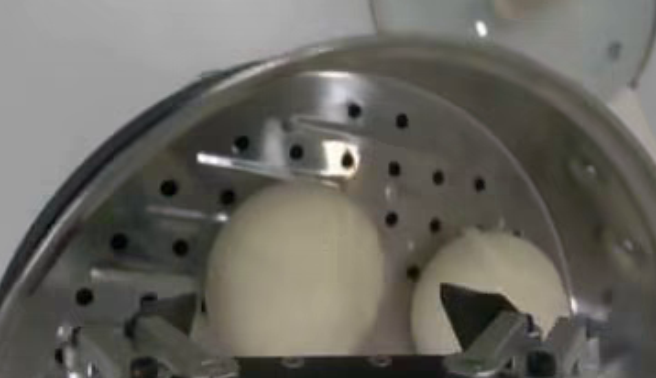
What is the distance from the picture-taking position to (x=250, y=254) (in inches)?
8.94

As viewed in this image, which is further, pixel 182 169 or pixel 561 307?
pixel 561 307

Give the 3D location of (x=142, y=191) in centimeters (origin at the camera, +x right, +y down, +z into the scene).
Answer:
(-7.4, 0.1, 23.7)

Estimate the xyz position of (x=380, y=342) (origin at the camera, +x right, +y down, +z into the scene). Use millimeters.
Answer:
(24, 73, 294)

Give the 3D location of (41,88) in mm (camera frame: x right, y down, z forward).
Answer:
(-173, -60, 352)

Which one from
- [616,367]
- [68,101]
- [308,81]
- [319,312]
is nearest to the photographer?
[319,312]

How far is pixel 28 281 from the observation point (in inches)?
7.38

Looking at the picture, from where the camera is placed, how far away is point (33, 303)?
0.221 metres

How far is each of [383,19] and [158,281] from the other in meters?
0.275

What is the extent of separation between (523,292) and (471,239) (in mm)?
32

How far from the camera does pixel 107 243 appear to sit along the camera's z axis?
23.3cm

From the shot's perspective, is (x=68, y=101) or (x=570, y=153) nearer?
(x=570, y=153)

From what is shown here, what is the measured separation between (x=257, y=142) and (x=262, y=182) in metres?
0.018

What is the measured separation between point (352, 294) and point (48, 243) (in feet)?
0.371

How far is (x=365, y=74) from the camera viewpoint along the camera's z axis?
0.896 feet

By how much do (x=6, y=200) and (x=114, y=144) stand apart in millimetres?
212

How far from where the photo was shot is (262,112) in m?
0.256

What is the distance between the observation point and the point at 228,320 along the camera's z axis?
0.764ft

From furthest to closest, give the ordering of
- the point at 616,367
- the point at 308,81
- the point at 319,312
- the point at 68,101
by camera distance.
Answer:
the point at 68,101
the point at 616,367
the point at 308,81
the point at 319,312

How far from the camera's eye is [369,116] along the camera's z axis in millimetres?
278

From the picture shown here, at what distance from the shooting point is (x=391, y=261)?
29.0 centimetres

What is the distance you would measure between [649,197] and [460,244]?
0.081 meters

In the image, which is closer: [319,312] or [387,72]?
[319,312]
